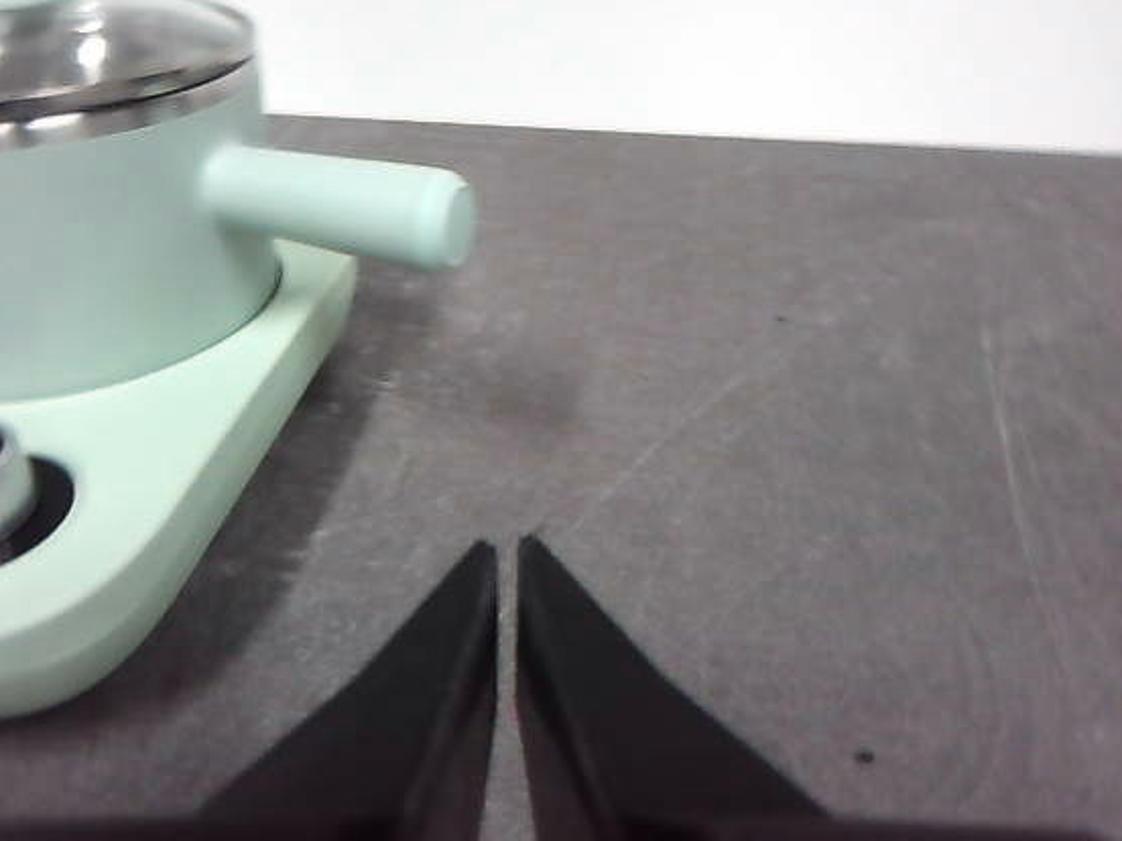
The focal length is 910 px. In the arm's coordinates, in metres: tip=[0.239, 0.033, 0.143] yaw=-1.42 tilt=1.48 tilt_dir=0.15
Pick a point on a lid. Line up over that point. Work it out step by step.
Lid: at (31, 45)
Going straight down, the gripper lands: below the picture
Error right in the picture ≈ -0.134 m
Error up in the picture ≈ 0.184 m
Picture right, in the arm's axes = (cos(yaw), sin(yaw)) = (cos(-1.42), sin(-1.42)) = (0.150, -0.989)
Picture up, in the arm's axes = (-sin(yaw), cos(yaw)) = (0.989, 0.150)
Move = error right × picture right + error up × picture up = -0.134 × (0.150, -0.989) + 0.184 × (0.989, 0.150) = (0.162, 0.160) m
Target = tip + move = (0.239, 0.033) + (0.162, 0.160) = (0.401, 0.193) m
Distance to move = √(0.162² + 0.160²) = 0.228 m
Lined up before moving (within 0.02 m)? 0.228 ≥ 0.02, so no
